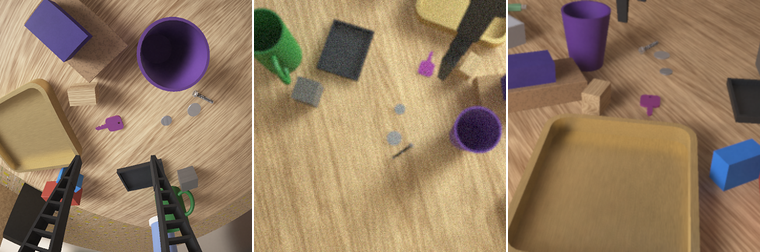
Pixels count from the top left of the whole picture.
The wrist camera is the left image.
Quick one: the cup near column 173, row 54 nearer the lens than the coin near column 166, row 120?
yes
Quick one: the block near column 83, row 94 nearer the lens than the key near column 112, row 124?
yes
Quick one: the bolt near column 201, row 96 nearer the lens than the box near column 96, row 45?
no
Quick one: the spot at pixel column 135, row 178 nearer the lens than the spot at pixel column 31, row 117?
no
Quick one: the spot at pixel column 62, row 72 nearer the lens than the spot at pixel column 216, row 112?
yes
